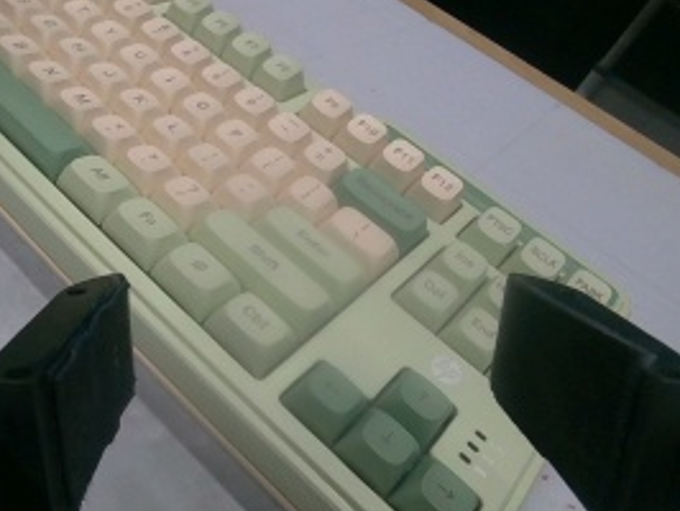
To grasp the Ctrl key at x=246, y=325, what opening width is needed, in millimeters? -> ~22 millimeters
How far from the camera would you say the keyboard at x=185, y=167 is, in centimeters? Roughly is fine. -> ~20 centimeters
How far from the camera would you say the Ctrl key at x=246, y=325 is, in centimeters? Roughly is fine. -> ~16 centimeters
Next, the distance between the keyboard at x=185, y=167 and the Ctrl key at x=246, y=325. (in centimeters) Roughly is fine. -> ~7 centimeters
